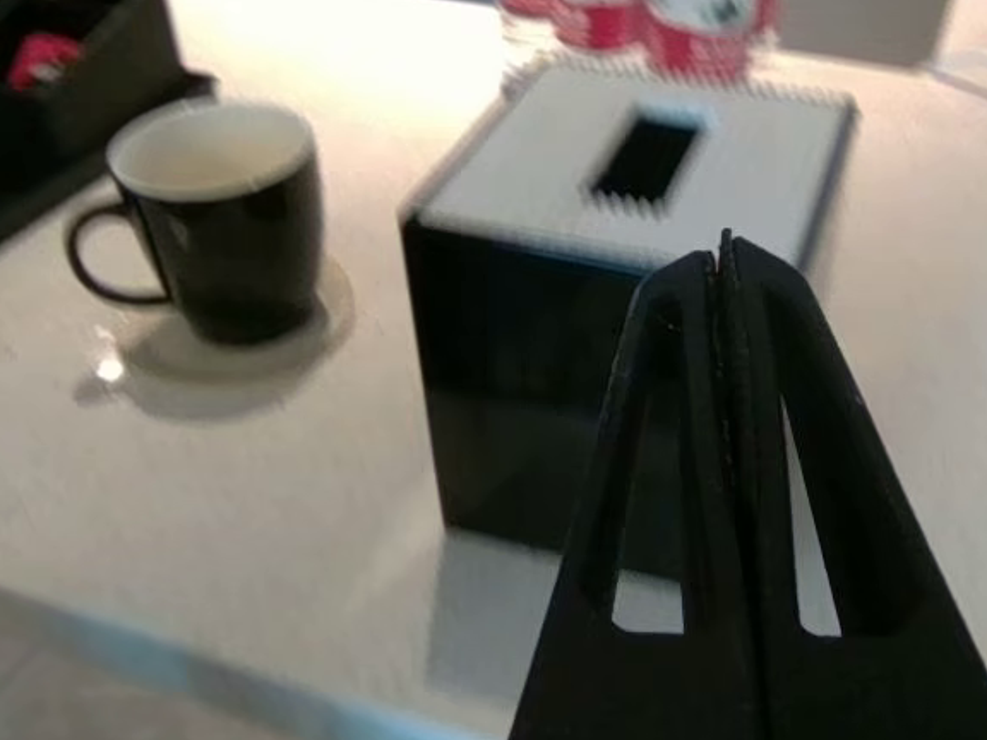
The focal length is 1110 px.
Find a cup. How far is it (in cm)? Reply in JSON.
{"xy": [209, 161], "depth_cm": 54.3}
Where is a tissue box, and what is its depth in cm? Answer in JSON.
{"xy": [614, 165], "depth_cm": 39.7}
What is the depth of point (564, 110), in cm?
42.4
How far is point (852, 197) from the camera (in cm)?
65.6
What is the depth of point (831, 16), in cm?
183.2
